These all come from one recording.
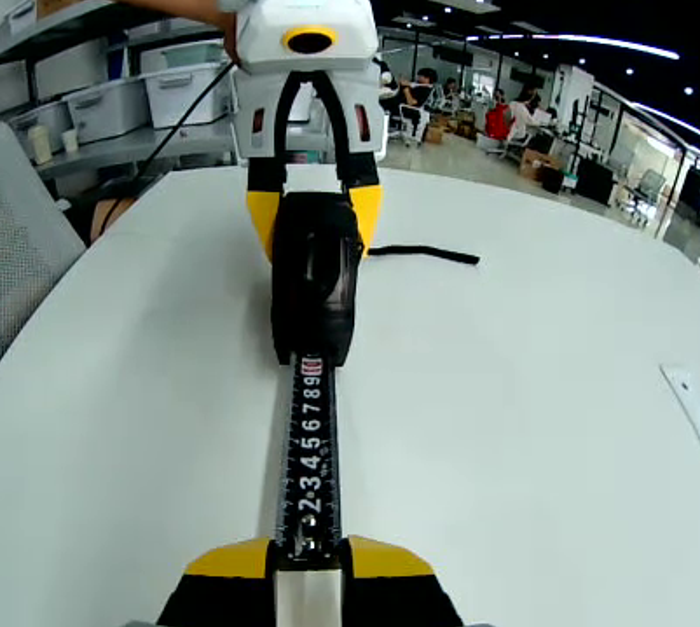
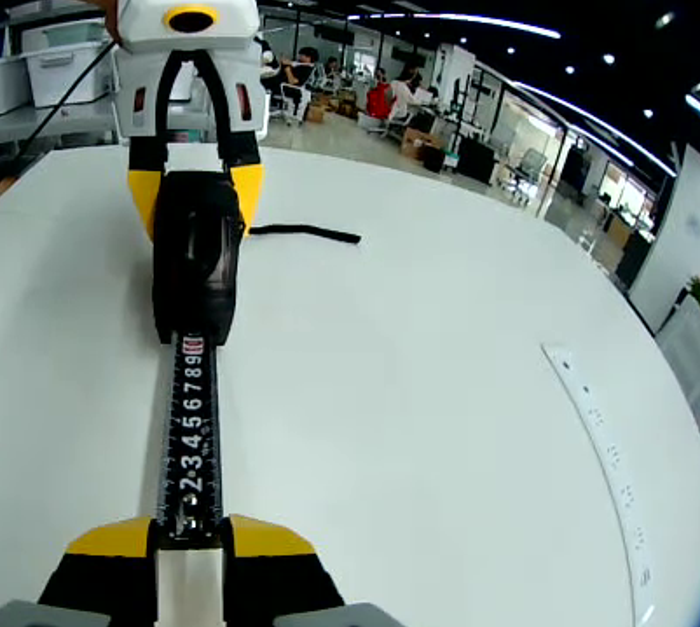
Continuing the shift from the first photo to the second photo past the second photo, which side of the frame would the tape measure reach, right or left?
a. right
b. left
b
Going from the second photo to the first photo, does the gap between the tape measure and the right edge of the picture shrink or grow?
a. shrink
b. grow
a
